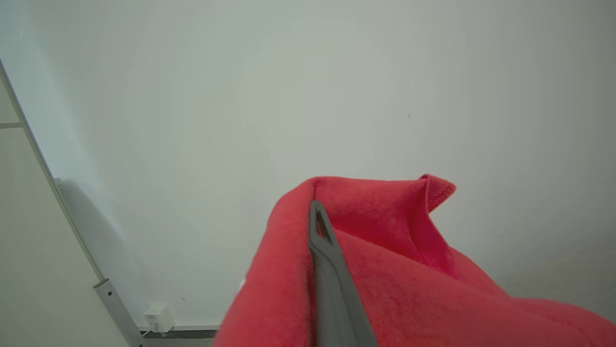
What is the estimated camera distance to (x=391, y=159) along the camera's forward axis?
1.806ft

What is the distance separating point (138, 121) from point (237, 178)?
345mm

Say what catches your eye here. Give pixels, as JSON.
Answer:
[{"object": "red jersey", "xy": [394, 289]}]

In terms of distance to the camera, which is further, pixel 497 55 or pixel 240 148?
pixel 240 148

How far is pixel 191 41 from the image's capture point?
574mm

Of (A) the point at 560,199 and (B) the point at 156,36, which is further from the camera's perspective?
(B) the point at 156,36

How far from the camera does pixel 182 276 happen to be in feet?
2.739

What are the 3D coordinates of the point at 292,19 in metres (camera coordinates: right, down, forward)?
(-0.033, -0.377, 0.509)

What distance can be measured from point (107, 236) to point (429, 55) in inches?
46.10

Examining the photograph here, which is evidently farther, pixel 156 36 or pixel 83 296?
pixel 83 296

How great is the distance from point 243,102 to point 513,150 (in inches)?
24.52

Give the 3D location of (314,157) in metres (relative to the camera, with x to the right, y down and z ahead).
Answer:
(0.018, -0.086, 0.593)

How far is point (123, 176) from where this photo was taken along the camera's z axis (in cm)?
76.0

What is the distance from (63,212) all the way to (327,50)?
0.896m

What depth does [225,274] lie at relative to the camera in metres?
0.785

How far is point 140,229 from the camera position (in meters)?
0.816

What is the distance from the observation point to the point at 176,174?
0.708 m

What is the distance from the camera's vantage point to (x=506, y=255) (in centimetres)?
55.5
